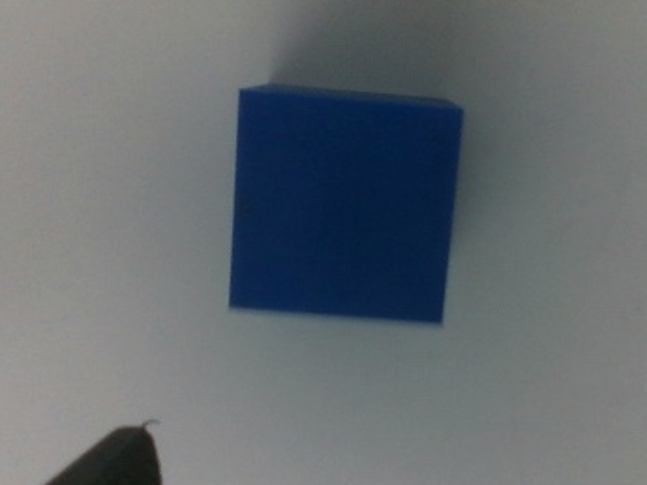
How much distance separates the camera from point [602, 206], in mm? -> 237 mm
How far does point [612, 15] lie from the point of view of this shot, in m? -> 0.23 m
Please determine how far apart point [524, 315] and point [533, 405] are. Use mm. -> 29 mm
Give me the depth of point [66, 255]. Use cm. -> 25 cm
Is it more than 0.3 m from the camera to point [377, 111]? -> nope
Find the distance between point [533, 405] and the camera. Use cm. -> 25 cm
